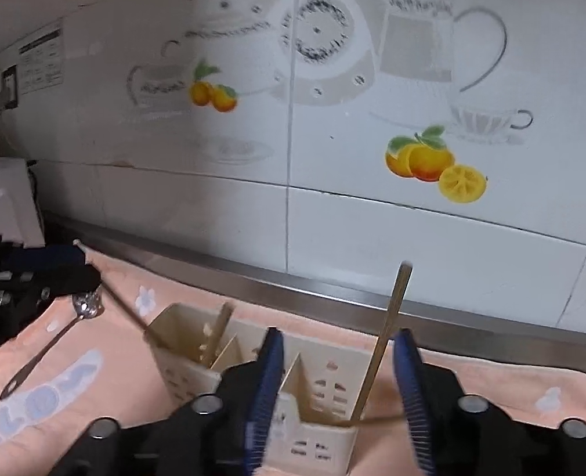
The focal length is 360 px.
point [400, 150] camera distance: 32 cm
point [266, 296] camera distance: 42 cm
point [350, 116] camera distance: 32 cm
point [495, 83] camera distance: 25 cm
point [547, 330] camera distance: 32 cm
point [53, 381] camera distance: 38 cm
